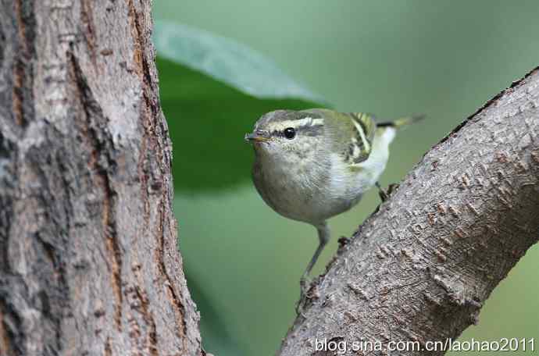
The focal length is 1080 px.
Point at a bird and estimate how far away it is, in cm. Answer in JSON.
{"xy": [319, 165], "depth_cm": 32.8}
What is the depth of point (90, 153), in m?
0.212
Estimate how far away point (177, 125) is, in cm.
31.3
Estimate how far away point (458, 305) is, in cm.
24.2
